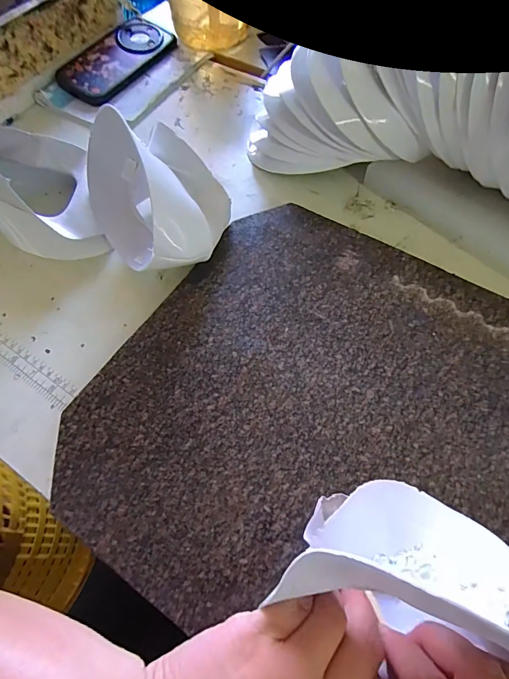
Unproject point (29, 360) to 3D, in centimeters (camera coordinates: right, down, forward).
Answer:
(-20.2, 1.9, 34.8)

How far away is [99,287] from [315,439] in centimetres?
25.3

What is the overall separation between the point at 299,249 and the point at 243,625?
0.960 feet

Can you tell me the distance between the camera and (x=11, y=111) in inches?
20.12

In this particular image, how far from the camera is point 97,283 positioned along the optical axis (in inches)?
15.14

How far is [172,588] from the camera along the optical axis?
249 mm

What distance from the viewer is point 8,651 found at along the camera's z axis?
0.165 metres

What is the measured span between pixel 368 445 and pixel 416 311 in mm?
125

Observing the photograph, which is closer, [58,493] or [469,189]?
[58,493]

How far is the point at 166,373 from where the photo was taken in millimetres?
317

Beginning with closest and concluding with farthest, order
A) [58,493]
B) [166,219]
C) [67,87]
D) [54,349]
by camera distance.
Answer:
[58,493] < [166,219] < [54,349] < [67,87]

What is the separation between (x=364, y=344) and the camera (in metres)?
0.320

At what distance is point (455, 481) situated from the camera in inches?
10.59

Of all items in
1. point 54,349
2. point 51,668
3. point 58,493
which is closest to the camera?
point 51,668

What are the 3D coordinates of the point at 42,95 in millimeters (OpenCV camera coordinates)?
(-281, -323, 513)

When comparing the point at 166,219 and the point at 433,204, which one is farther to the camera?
the point at 433,204

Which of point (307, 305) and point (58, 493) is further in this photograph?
point (307, 305)

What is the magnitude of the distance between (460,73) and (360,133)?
3.45 inches

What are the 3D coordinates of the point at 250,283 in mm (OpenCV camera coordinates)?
(-3, -51, 353)

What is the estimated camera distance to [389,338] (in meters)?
0.321

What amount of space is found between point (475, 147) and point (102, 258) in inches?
14.12

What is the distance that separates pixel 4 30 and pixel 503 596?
2.271 ft

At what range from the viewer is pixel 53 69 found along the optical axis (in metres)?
0.533
